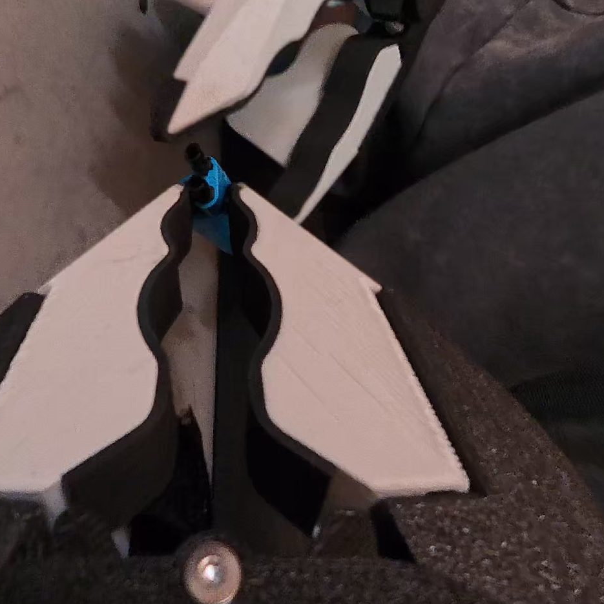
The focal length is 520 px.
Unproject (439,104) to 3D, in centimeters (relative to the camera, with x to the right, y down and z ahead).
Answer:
(8.8, -13.3, 34.9)

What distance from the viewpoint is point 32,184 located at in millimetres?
173

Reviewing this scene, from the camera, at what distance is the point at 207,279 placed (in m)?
0.253

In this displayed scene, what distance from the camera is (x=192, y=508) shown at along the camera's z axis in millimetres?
187

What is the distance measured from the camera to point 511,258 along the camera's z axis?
30.8 cm

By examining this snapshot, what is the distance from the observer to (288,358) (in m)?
0.084

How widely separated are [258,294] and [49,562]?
0.061m

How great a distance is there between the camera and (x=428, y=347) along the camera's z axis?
89 mm

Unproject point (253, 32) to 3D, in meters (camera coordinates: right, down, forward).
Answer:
(-0.013, -0.069, 0.125)

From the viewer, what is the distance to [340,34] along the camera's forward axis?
20.2cm

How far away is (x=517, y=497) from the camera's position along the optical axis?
0.071 metres

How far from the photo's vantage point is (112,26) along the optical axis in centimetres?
26.8

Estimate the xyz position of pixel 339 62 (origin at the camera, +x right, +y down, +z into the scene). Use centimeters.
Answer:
(1.3, -9.3, 19.4)
